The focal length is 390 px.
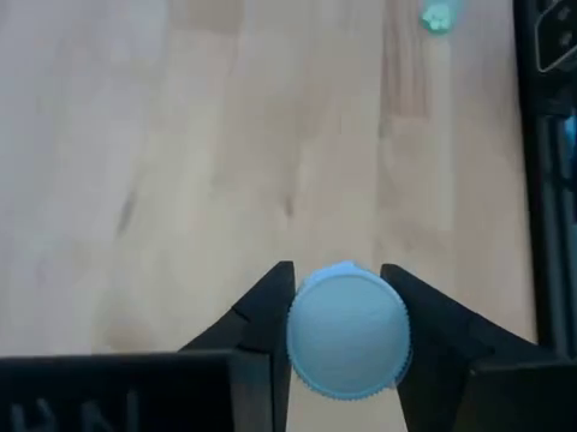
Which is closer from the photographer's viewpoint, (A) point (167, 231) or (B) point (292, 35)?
(A) point (167, 231)

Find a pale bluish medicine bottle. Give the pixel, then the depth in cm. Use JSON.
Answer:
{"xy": [348, 330], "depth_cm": 7.9}

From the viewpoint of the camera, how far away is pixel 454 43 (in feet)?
0.865

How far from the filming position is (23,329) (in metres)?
0.199

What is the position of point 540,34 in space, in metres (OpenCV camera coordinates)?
(0.162, -0.117, 0.241)

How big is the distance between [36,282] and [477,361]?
218 millimetres

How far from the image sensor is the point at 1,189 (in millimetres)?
219

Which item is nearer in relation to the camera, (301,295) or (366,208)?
(301,295)

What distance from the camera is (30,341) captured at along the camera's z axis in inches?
7.77

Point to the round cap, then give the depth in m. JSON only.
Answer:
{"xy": [302, 327], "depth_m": 0.080}

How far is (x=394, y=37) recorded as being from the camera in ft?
0.859

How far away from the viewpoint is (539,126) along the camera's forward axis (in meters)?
0.244

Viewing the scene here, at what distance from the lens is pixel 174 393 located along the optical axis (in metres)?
0.036

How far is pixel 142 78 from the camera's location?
9.54 inches

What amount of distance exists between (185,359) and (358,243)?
18.8 centimetres

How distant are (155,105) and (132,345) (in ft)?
0.452

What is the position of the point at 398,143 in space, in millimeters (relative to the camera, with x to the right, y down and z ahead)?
(68, -45, 239)

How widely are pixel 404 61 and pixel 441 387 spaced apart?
0.772ft

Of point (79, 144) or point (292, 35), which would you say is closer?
point (79, 144)
